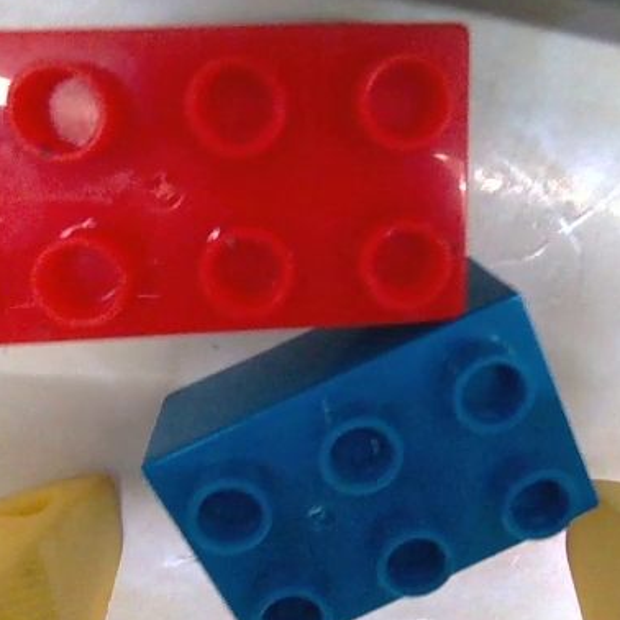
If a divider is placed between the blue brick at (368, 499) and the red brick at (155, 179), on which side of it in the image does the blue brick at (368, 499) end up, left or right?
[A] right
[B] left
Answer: [A]
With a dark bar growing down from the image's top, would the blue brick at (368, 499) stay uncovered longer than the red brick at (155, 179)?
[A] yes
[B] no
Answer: [A]
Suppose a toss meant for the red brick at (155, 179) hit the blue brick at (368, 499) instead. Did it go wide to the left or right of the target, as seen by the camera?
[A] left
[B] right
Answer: [B]
